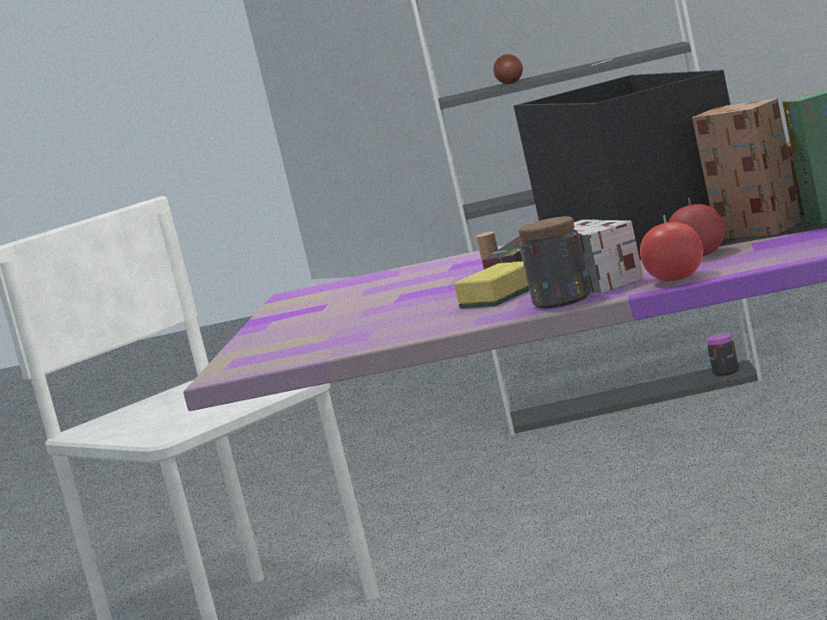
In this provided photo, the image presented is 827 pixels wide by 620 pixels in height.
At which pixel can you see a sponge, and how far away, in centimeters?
(492, 286), 237.5 centimeters

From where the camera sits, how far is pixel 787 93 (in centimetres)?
581.6

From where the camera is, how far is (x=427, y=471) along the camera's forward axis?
14.478 feet

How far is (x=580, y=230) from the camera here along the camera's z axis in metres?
2.332

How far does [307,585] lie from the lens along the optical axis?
3.769 m

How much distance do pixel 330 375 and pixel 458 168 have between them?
15.691 ft

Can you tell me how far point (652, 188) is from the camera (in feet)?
8.124

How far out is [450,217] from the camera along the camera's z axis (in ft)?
23.394

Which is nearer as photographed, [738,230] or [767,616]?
[738,230]

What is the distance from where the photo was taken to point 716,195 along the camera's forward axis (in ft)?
8.036

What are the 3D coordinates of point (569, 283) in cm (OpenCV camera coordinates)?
(19.7, -3.3, 226.6)

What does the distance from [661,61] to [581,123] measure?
375.0 cm

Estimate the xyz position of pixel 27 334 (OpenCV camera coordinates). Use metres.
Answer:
(-0.752, 0.048, 3.505)

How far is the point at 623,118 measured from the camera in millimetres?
2452

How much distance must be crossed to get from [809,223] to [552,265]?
0.404 m

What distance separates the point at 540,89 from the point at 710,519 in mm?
3244

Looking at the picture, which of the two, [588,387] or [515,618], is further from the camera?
[588,387]

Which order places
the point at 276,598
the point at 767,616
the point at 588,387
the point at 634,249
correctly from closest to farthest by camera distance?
the point at 634,249
the point at 767,616
the point at 276,598
the point at 588,387
